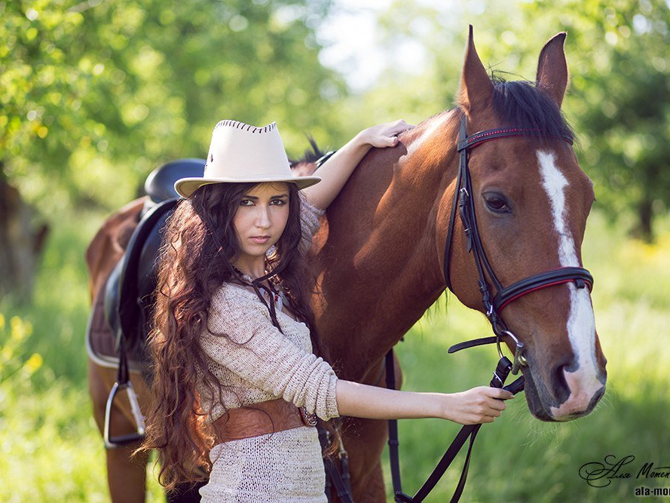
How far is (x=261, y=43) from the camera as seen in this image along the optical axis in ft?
34.1

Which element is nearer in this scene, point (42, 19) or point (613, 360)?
point (42, 19)

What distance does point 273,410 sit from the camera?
6.46 feet

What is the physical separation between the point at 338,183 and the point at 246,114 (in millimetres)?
8814

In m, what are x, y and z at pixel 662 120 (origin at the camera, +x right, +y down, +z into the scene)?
(7.22, -2.89, 14.49)

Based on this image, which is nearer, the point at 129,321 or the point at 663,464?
the point at 129,321

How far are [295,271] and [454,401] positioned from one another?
70 cm

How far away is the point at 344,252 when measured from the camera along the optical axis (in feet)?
7.48

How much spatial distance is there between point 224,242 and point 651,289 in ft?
29.9

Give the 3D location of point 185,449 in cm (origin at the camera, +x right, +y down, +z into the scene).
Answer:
(-44, 58, 194)

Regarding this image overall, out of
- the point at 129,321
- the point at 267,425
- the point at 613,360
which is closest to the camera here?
the point at 267,425

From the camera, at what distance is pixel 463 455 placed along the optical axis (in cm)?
483

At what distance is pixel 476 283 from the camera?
1807 millimetres

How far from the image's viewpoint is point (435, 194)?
2.01 meters

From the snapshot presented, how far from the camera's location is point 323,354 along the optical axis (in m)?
2.21

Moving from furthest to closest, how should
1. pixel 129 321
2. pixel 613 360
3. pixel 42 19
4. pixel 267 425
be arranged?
1. pixel 613 360
2. pixel 42 19
3. pixel 129 321
4. pixel 267 425

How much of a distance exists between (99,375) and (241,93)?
7.65 meters

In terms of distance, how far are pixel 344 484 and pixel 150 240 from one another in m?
1.31

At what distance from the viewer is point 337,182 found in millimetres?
2344

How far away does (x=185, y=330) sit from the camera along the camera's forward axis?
1866 millimetres

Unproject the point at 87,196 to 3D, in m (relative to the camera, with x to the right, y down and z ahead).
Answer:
(-7.83, -1.74, 20.86)

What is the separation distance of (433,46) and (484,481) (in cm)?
1270

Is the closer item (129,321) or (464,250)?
(464,250)
